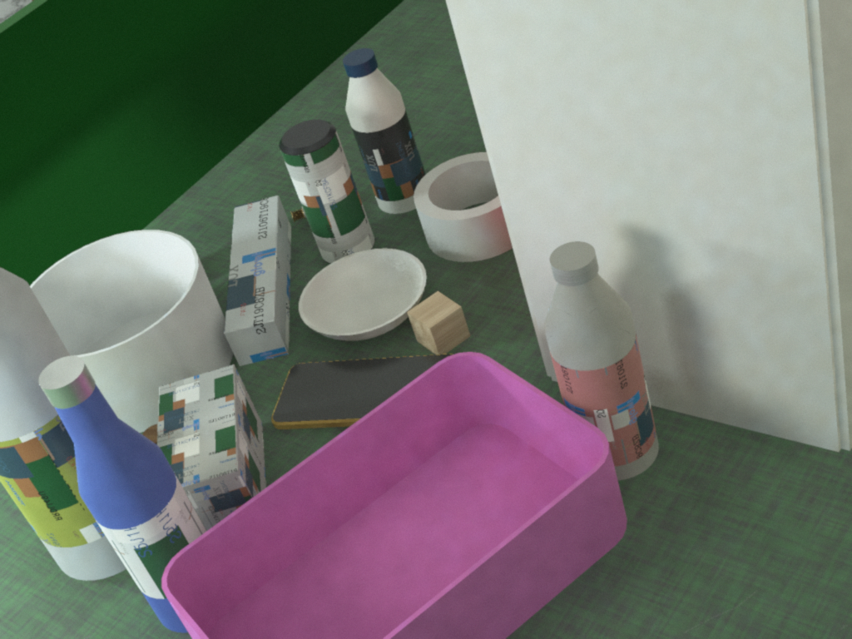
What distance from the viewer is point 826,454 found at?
89.3cm

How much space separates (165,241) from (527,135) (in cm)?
43.6

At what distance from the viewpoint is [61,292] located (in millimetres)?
1172

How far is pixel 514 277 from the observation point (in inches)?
44.53

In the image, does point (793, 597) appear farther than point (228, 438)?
No

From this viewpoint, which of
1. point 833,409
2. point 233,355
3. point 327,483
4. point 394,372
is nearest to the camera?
point 833,409

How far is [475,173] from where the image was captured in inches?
47.58

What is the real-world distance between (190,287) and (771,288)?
0.491m

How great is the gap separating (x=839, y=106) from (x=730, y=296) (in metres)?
0.161

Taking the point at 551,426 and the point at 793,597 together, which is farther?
the point at 551,426

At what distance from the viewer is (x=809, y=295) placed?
0.810 meters

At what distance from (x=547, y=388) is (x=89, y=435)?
1.211 ft

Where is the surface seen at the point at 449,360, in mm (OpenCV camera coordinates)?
(18, 31, 953)

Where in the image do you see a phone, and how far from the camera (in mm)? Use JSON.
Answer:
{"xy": [344, 389], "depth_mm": 1063}

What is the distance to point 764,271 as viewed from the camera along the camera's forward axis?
0.818 meters

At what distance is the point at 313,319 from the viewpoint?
1130 mm

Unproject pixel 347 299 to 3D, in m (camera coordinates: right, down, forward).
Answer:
(-0.071, -0.018, 1.162)

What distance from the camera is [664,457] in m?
0.929
